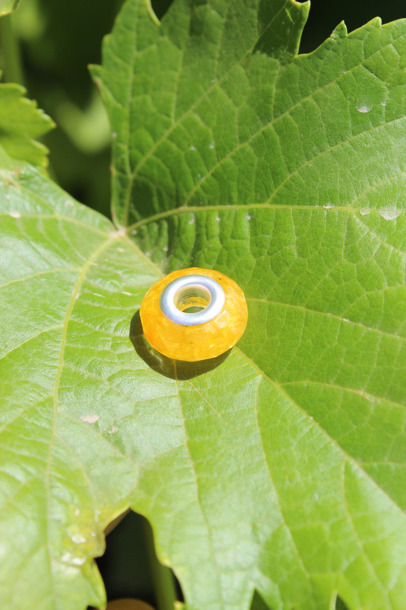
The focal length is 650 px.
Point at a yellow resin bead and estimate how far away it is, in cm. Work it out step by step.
Location: (199, 333)
Endpoints: (143, 327), (247, 313)
Apparent size = √((247 − 143)² + (327 − 313)²) = 105 px
True size ≈ 1.4 cm
Distance from the camera = focal length × true size / apparent size = 650 × 1.4 / 105 = 8.7 cm
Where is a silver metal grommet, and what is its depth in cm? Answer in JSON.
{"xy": [187, 295], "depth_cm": 9.1}
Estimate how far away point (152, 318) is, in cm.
8.6
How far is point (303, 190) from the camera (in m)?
0.09
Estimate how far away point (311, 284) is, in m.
0.09
